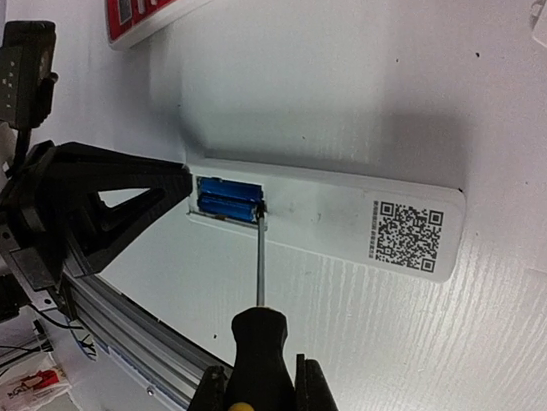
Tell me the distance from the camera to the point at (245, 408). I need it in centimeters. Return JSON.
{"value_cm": 7.1}
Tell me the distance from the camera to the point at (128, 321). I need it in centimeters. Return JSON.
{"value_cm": 32.4}
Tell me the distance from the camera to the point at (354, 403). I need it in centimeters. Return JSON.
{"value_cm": 19.0}
